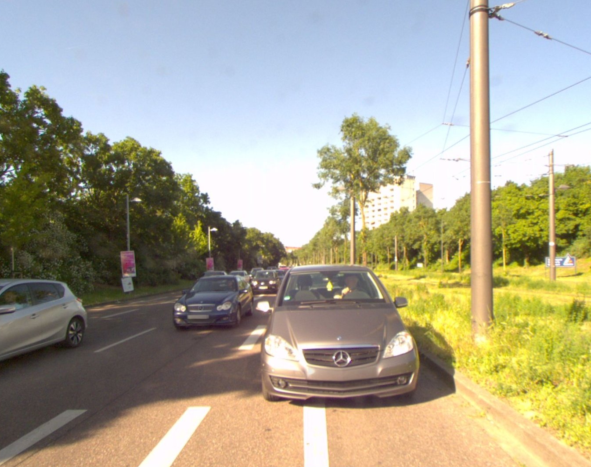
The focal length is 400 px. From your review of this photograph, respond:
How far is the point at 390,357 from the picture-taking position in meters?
4.18

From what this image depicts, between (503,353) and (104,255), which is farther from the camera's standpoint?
(104,255)

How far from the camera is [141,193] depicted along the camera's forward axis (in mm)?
31090

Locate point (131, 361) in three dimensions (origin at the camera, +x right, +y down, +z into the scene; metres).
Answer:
(-3.16, 2.45, 7.42)

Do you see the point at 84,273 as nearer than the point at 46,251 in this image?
No

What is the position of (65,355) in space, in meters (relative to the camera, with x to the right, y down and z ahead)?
(-4.83, 2.55, 8.13)

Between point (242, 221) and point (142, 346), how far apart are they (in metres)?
67.7

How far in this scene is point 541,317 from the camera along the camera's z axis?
9.81 m

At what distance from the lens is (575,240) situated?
47.3 metres

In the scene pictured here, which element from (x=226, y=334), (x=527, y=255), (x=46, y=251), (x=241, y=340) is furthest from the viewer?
(x=527, y=255)

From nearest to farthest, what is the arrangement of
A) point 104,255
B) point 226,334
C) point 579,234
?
point 226,334
point 104,255
point 579,234

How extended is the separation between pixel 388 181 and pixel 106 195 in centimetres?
2572

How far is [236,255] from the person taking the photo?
7499 cm

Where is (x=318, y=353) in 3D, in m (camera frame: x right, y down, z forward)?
(0.24, 1.27, 4.08)

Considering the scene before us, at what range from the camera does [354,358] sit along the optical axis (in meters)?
4.02

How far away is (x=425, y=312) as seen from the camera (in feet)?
34.6

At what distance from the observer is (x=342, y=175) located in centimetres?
1800

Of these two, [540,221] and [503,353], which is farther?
[540,221]

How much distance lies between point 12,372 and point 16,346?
644 mm

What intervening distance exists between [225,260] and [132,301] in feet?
155

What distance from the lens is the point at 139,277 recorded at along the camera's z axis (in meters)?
30.9

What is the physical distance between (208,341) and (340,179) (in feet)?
35.5

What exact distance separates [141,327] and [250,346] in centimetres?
506
